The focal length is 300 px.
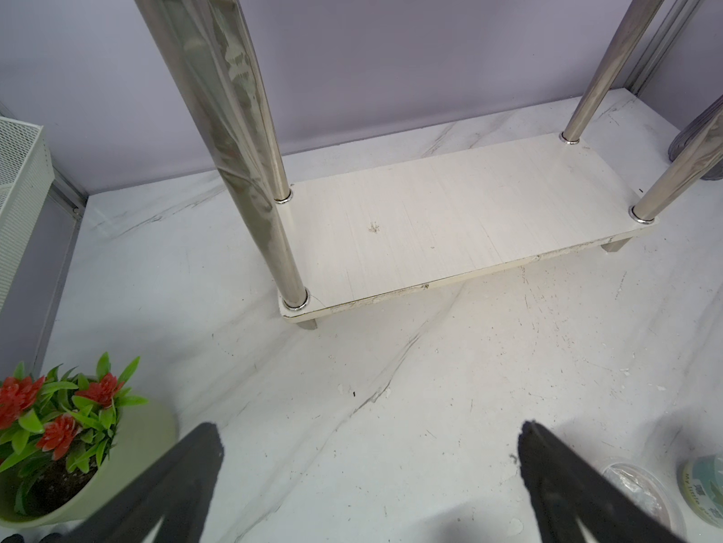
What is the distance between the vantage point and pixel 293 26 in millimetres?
457

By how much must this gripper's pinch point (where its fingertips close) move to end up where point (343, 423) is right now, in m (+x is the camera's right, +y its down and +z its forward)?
(-0.023, 0.107, 0.243)

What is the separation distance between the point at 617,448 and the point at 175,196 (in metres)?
0.69

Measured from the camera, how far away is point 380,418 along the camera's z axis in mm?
340

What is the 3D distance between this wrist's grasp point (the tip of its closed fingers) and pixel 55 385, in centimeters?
24.6

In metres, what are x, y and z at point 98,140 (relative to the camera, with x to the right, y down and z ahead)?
(-0.430, -0.201, 0.513)

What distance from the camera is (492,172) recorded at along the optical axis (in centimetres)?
44.2

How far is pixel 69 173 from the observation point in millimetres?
541

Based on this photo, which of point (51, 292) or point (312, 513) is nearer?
point (312, 513)

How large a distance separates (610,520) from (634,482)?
0.931 feet

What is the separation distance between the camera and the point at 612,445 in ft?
1.03

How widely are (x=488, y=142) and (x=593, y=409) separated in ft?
1.48

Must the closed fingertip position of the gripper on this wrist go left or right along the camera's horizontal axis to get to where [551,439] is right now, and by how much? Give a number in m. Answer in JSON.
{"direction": "right", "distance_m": 0.049}

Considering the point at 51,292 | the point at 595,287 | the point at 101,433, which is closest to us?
the point at 101,433

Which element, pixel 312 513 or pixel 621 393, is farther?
pixel 621 393

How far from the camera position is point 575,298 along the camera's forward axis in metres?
0.40

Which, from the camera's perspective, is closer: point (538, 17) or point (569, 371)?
point (569, 371)

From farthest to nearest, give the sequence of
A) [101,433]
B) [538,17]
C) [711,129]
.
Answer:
[538,17]
[711,129]
[101,433]

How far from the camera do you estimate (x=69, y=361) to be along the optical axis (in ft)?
1.28

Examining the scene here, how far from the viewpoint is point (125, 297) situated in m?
0.43

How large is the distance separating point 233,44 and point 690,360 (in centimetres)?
59.5

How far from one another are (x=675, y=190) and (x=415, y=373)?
0.37 m

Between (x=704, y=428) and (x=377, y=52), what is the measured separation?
0.65 meters

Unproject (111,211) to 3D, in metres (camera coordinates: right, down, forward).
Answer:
(-0.411, -0.093, 0.518)

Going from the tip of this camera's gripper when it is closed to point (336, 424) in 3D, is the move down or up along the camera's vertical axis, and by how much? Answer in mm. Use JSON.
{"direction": "down", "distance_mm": 108}

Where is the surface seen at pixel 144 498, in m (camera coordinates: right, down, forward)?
(-0.046, 0.045, 0.067)

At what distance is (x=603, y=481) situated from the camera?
0.226 feet
